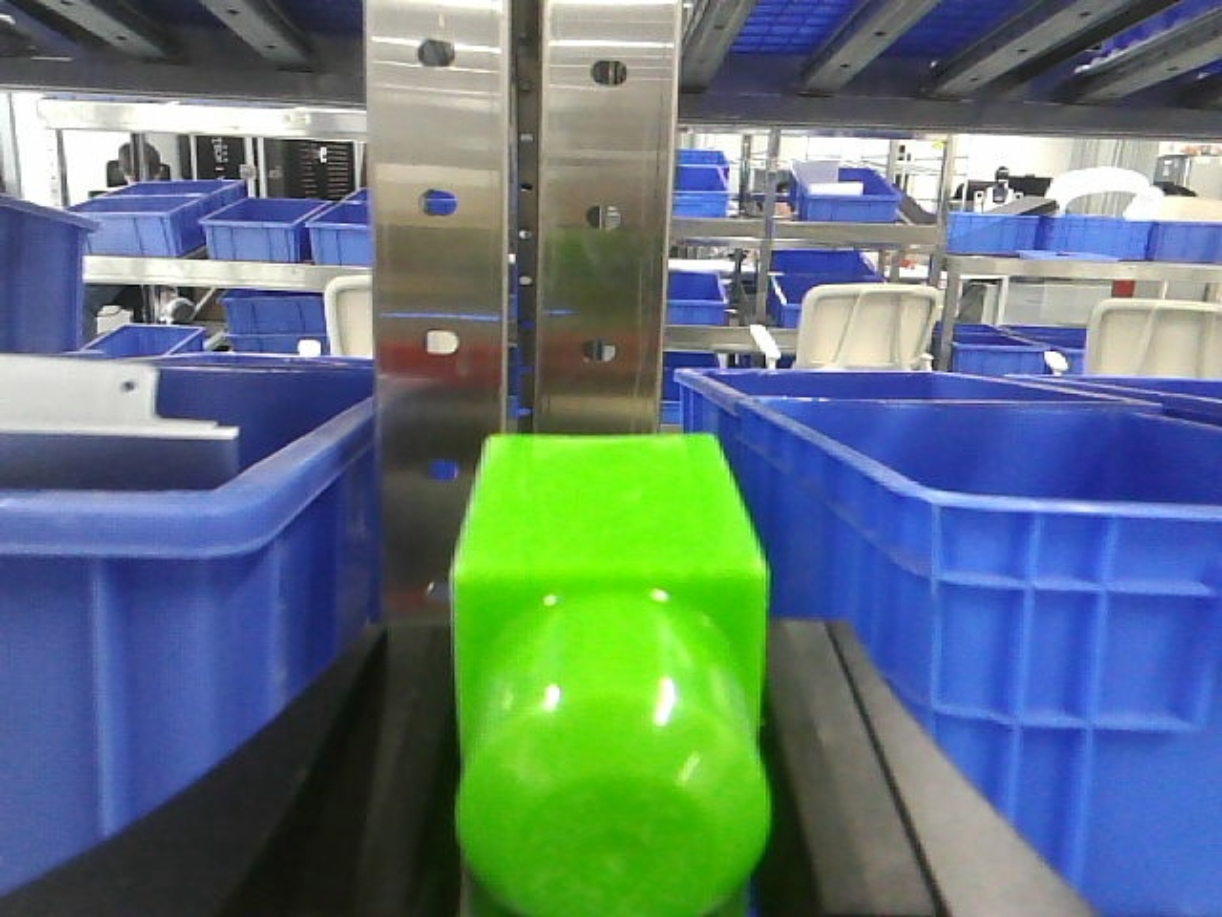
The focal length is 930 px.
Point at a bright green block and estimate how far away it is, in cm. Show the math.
Position in the image: (606, 575)
Edge pixels: (454, 676), (765, 673)
Size in pixels = sqrt((765 - 454)^2 + (676 - 673)^2) = 311 px
Real size: about 3.1 cm
Distance = focal length * real size / size in pixels = 930 * 3.1 / 311 = 9.3 cm
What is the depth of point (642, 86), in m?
0.32
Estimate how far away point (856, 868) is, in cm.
7.4
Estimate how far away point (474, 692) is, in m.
0.09
